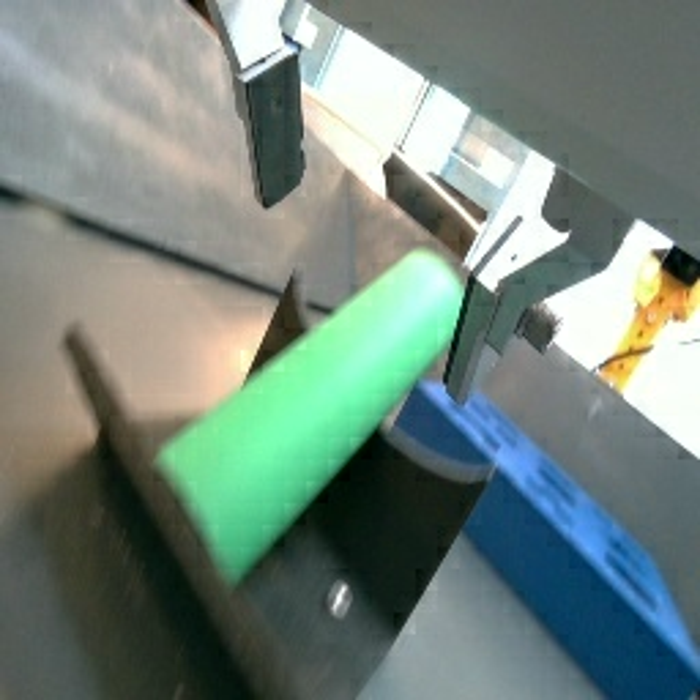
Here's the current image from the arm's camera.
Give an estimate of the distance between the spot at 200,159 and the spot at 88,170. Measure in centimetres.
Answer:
Roughly 11.9 centimetres
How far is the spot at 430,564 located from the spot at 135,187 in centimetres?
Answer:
Roughly 30.6 centimetres
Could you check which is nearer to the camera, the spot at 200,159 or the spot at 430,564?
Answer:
The spot at 430,564
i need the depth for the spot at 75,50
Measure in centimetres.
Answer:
Roughly 30.9 centimetres
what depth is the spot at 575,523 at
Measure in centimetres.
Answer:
Roughly 33.7 centimetres
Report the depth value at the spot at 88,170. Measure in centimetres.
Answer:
Roughly 30.5 centimetres
